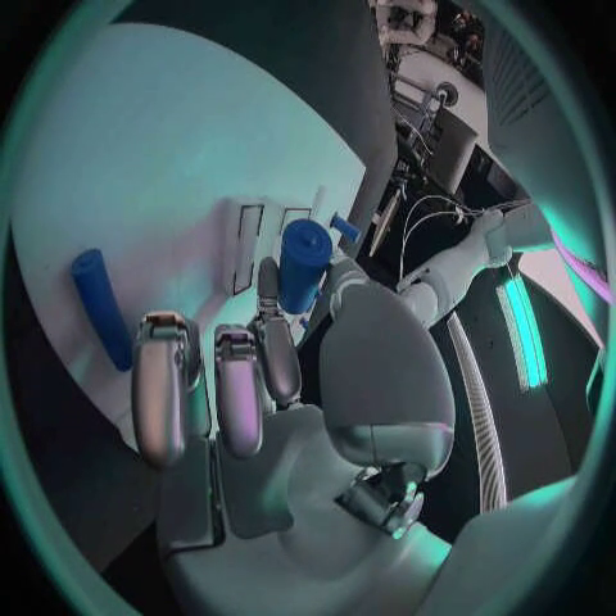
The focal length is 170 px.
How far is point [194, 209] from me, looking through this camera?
7.5cm.
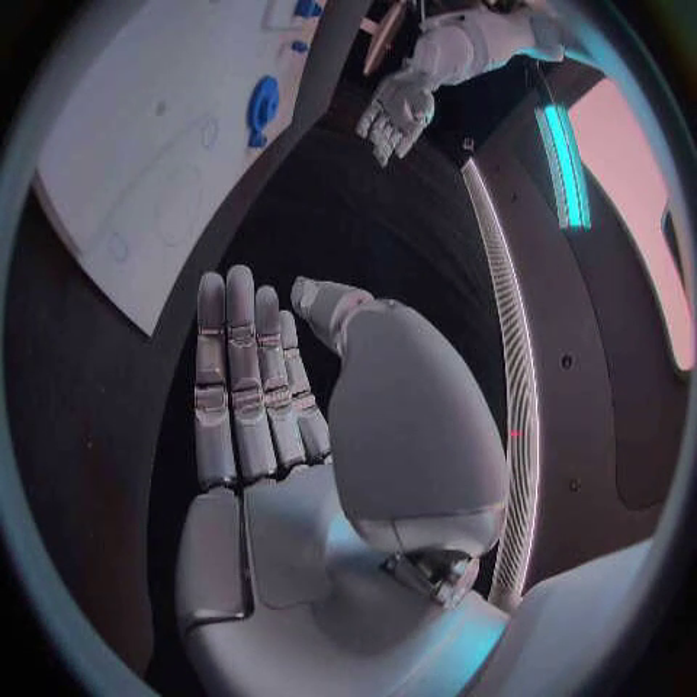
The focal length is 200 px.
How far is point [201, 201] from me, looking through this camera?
15.2cm.
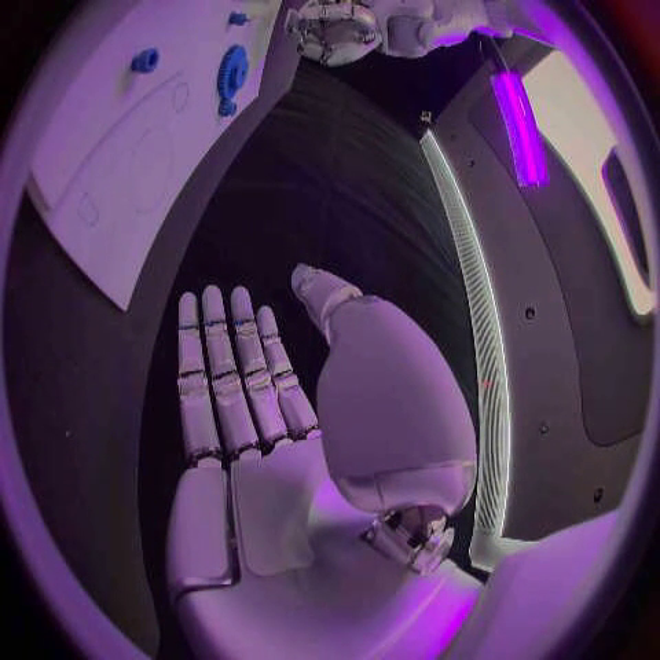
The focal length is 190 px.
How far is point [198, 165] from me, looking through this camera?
16.9cm.
